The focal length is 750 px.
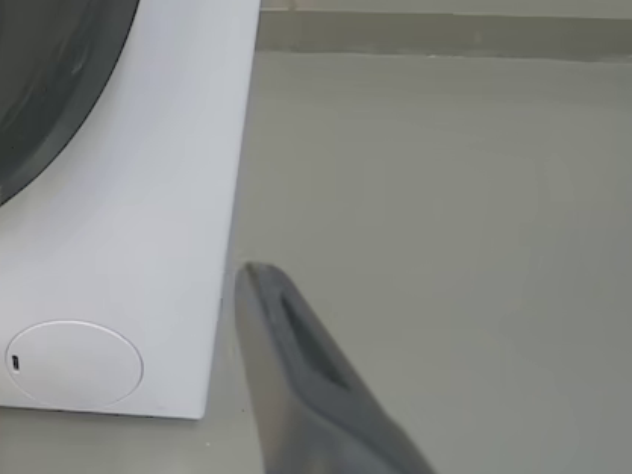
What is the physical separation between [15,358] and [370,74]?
783 mm

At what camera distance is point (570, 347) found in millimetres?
787

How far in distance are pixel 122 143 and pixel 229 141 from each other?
2.47 inches

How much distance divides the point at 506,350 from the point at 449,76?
56.0cm

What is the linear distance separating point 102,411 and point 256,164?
42.8 cm

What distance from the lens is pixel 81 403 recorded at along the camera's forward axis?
0.584 m

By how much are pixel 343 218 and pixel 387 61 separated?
1.402ft

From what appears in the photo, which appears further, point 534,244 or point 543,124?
point 543,124

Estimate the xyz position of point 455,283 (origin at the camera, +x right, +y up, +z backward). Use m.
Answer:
(0.128, -0.043, -0.833)

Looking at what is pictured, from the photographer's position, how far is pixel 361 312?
774 millimetres

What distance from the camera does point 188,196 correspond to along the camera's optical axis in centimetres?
46.7

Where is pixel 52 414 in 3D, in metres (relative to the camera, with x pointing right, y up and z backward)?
(-0.210, -0.148, -0.606)

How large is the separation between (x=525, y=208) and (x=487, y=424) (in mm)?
338

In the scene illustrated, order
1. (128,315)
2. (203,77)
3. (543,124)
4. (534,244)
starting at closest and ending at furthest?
1. (203,77)
2. (128,315)
3. (534,244)
4. (543,124)

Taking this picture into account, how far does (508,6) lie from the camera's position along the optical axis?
1.270 metres

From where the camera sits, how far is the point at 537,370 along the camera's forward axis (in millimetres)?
756

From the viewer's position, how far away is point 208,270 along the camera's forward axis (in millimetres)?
509

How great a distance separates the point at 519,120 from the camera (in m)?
1.129

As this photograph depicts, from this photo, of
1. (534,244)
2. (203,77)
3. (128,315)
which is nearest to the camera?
(203,77)

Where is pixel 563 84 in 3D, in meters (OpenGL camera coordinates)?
(0.343, 0.226, -1.243)

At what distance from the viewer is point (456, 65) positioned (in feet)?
4.091

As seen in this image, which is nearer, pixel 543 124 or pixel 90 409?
pixel 90 409
